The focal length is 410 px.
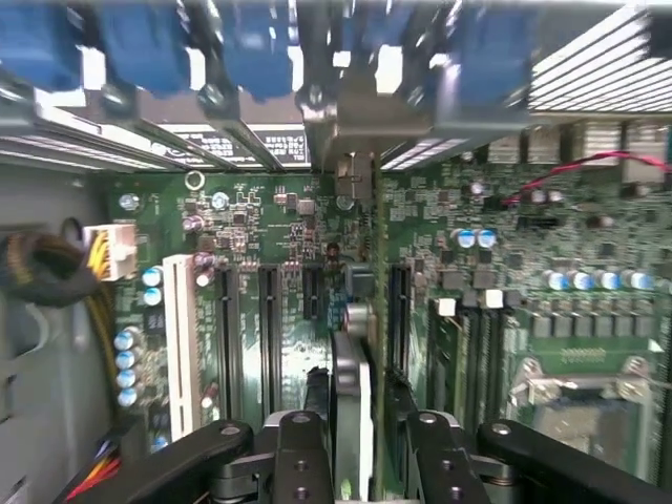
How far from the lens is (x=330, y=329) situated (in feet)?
0.657

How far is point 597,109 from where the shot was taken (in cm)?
15.5

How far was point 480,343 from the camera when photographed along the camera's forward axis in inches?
7.90

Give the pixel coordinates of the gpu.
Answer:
(353,410)

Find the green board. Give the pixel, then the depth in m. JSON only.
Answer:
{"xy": [273, 226], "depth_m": 0.195}

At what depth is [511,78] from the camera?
2.97 inches

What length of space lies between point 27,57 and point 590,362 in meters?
0.245

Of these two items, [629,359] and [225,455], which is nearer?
[225,455]

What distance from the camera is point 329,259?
0.197 meters

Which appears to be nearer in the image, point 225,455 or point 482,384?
point 225,455

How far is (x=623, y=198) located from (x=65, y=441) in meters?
0.275

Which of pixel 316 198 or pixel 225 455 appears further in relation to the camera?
pixel 316 198

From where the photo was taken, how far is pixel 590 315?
0.668 feet

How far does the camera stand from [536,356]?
206 mm

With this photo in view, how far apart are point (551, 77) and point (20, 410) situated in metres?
0.204

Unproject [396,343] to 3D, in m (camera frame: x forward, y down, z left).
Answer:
(0.195, 0.041, -0.029)

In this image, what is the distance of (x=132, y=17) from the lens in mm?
66

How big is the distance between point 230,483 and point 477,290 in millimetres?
145

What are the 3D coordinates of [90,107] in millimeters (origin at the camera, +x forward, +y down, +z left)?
(85, -31, 51)
